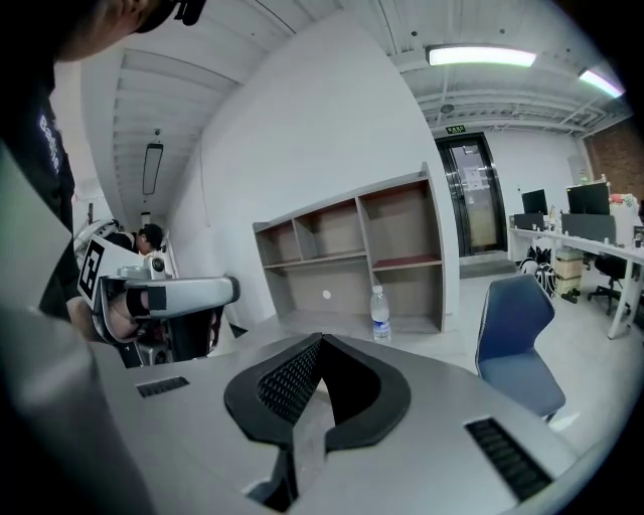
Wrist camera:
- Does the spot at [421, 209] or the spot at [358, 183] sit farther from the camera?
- The spot at [358, 183].
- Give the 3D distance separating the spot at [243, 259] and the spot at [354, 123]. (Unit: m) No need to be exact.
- 1.18 m.
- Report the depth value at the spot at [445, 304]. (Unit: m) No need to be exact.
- 0.42 m.
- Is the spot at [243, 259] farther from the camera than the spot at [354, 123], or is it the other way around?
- The spot at [243, 259].
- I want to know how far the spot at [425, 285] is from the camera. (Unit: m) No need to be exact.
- 0.57 m.
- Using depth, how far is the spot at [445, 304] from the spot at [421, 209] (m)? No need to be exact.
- 0.36 m.
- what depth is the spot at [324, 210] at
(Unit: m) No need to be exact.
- 0.66 m.
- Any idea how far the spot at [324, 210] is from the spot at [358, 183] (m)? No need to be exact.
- 0.19 m.
